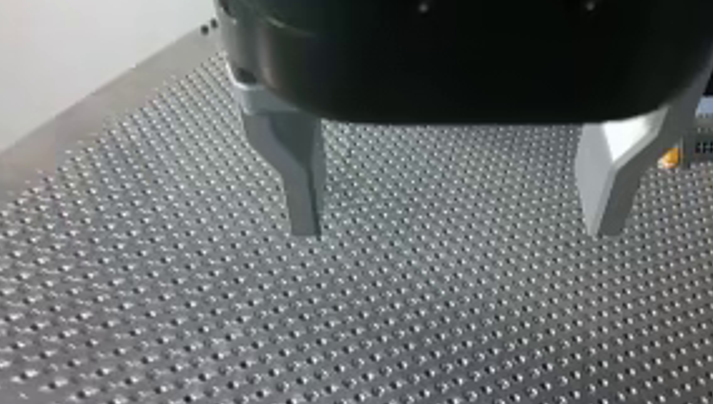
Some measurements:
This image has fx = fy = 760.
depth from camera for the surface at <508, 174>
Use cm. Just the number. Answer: 79.1
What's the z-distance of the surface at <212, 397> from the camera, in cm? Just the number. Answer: 49.1
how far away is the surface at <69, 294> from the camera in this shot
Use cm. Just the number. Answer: 55.5
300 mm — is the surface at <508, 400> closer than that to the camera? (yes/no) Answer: No
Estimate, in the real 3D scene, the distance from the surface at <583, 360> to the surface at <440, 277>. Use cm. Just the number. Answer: 13.1
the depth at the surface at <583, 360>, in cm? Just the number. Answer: 56.1
